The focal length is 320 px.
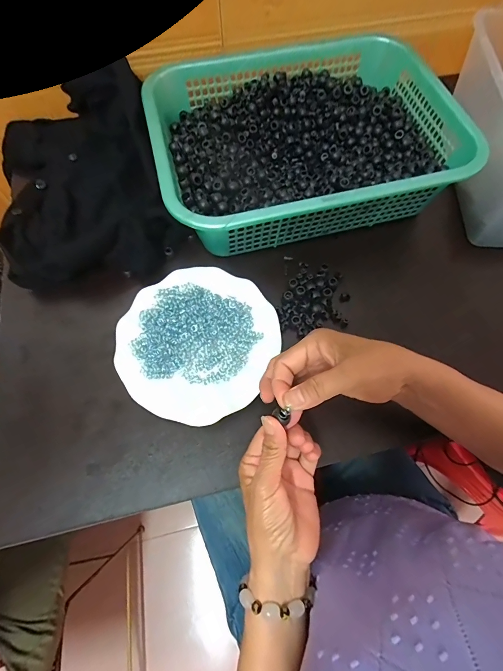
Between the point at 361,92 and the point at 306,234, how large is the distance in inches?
9.25

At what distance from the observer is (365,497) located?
0.414 meters

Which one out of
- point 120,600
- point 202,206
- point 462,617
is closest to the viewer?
point 462,617

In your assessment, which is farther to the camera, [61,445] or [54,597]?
[54,597]

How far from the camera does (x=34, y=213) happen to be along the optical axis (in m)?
0.421

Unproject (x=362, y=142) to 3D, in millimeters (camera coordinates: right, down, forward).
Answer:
(159, -275, 463)

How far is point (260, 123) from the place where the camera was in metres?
0.480

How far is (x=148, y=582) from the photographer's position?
91.6 cm

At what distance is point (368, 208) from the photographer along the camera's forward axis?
1.347ft

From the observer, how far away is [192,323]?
15.26 inches

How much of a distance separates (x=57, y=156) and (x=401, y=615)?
24.25 inches

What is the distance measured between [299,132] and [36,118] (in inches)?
15.53

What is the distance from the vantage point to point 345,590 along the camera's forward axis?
235 mm

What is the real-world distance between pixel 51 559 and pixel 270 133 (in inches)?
32.18

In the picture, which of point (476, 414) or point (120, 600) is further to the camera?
point (120, 600)

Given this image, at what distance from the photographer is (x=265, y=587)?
0.249m

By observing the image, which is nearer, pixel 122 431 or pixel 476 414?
pixel 476 414

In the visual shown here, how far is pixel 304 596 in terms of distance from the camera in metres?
0.258

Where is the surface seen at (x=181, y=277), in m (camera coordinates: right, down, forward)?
(-0.088, -0.073, 0.409)

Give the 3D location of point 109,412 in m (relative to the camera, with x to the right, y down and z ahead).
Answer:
(-0.159, 0.087, 0.365)

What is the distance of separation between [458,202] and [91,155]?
0.522m

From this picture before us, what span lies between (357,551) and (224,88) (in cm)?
60.3

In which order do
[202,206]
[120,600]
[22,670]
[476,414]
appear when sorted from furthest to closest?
1. [120,600]
2. [22,670]
3. [202,206]
4. [476,414]
